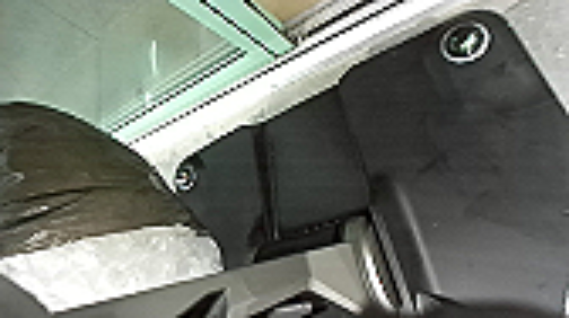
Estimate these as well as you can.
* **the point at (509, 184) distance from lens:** 36.3cm
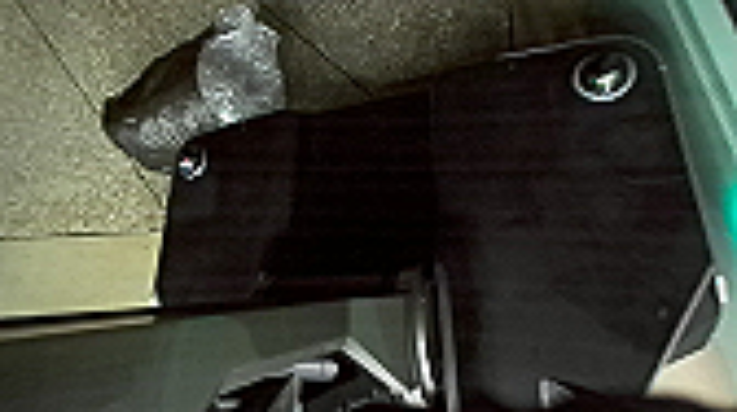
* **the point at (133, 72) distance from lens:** 109.9cm
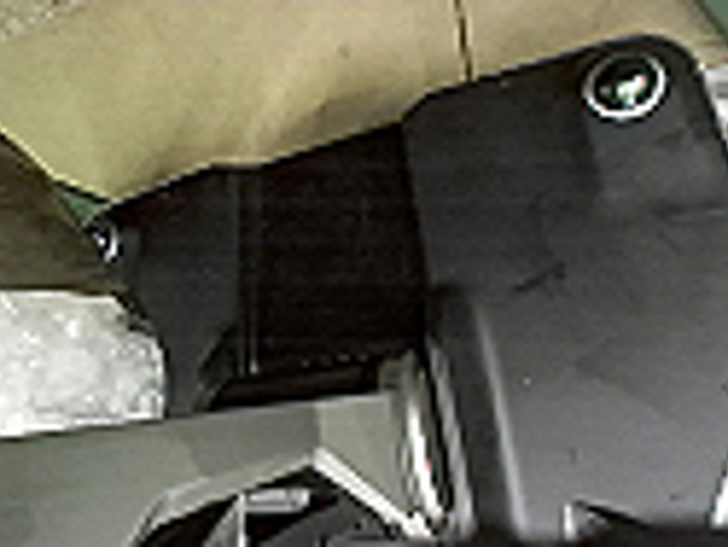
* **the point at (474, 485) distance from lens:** 39.3cm
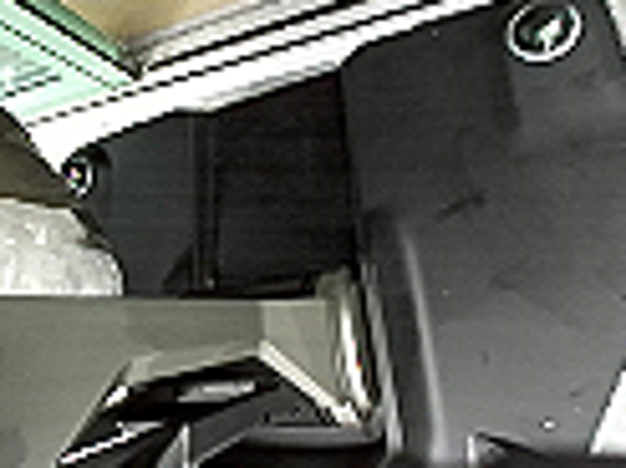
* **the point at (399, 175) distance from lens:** 43.8cm
